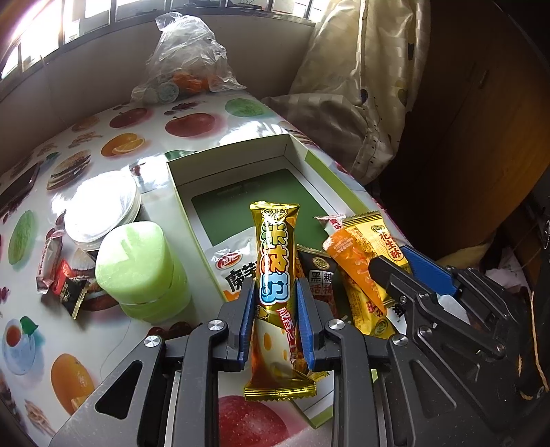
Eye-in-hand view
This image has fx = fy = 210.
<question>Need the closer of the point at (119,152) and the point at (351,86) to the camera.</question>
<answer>the point at (119,152)</answer>
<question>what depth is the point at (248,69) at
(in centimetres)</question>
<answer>about 47.9 cm</answer>
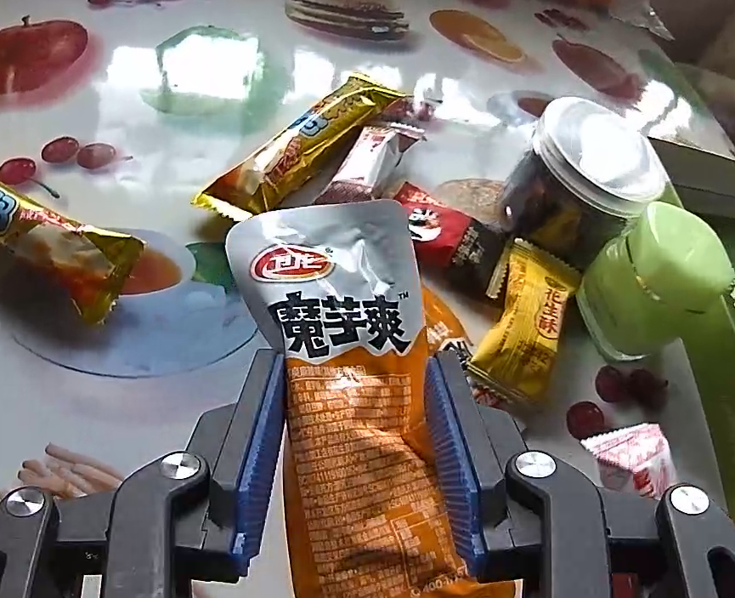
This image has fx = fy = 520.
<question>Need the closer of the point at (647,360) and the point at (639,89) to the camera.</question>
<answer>the point at (647,360)</answer>
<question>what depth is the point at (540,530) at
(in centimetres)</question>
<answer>about 7.2 cm</answer>
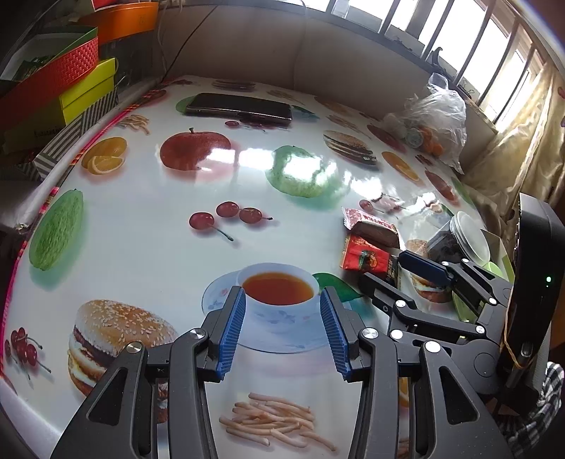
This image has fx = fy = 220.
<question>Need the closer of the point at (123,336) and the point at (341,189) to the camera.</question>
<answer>the point at (123,336)</answer>
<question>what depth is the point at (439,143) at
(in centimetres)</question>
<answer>about 38.7 cm</answer>
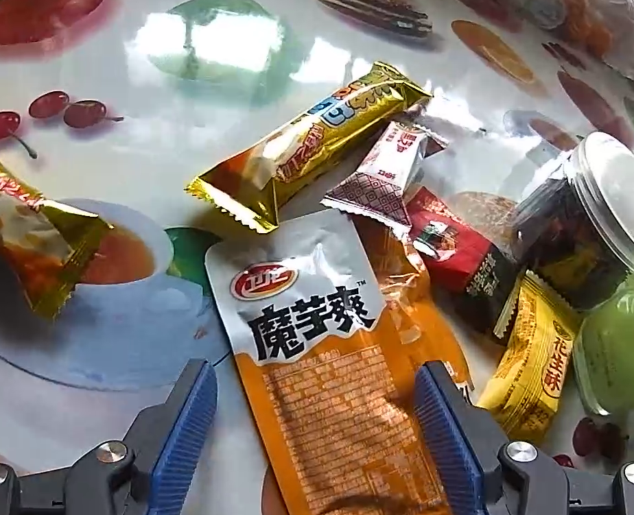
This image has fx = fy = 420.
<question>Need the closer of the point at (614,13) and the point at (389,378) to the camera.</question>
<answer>the point at (389,378)</answer>
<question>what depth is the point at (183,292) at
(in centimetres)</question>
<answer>about 13.5 cm</answer>
